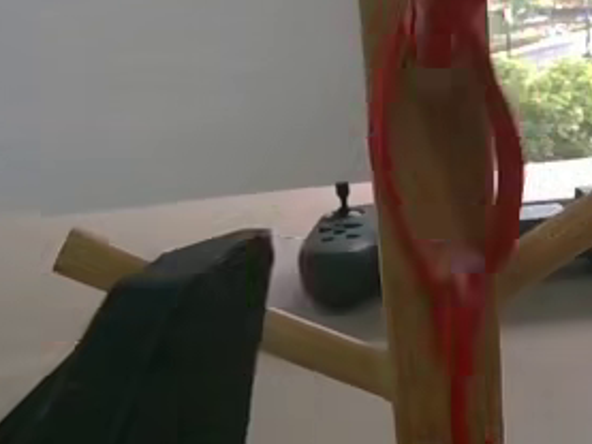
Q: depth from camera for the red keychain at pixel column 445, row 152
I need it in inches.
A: The red keychain at pixel column 445, row 152 sits about 6 in away.
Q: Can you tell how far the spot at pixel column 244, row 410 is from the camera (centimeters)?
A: 10 cm from the camera.
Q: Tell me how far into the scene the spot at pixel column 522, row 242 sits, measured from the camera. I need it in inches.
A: 7 in from the camera.
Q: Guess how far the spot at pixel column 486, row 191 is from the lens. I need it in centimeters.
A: The camera is 15 cm from the spot at pixel column 486, row 191.
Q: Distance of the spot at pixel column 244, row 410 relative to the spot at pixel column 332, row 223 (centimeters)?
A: Roughly 38 cm.
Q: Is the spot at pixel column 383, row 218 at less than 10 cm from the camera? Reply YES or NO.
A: NO
